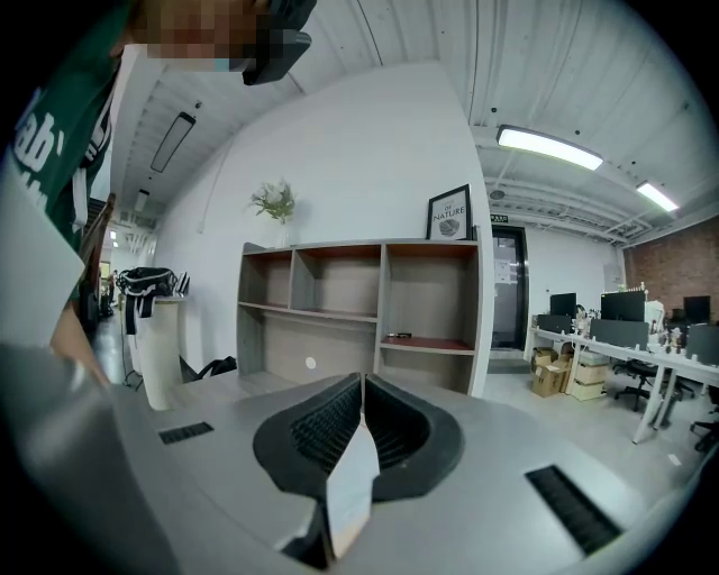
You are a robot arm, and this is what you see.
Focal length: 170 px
the point at (512,236) z-depth (meters): 2.03
camera range to the point at (434,318) (meters): 0.51
the point at (263,281) distance to camera (meters): 0.71
less depth (the point at (476,184) vs the point at (475,256)): point at (475,256)
range to the point at (447,374) (meters): 0.48
